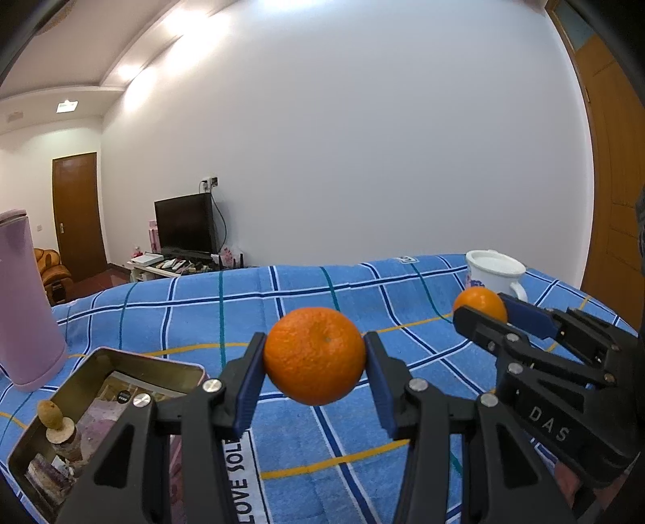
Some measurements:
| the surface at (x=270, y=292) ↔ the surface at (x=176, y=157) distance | 6.8 feet |
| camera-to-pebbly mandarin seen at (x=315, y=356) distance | 0.3 feet |
